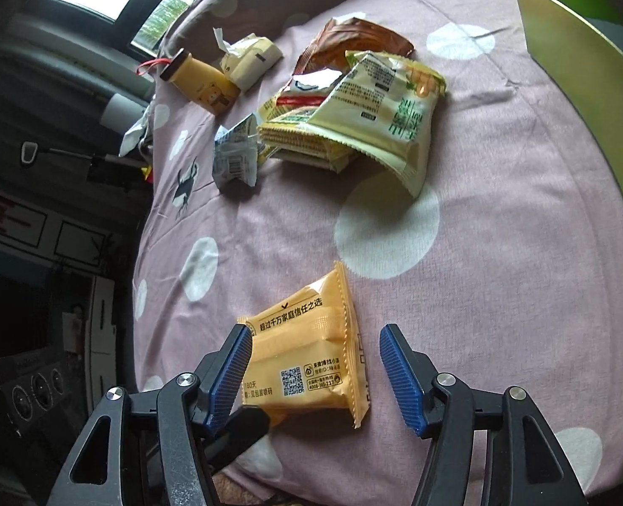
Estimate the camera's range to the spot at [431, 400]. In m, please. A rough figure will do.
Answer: Measured from the camera, the spot at [431, 400] is 0.07 m away.
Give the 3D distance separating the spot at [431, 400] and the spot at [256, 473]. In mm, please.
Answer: distance from the spot at [431, 400] to the spot at [256, 473] is roughly 168 mm
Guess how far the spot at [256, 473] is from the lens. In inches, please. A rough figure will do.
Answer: The spot at [256, 473] lies at roughly 6 in from the camera.
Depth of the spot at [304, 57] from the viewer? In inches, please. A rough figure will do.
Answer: The depth of the spot at [304, 57] is 7 in.
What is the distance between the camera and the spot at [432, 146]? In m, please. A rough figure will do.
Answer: Along the camera's viewing axis, the spot at [432, 146] is 0.14 m out.
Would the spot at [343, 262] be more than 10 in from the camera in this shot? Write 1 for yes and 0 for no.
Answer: 0
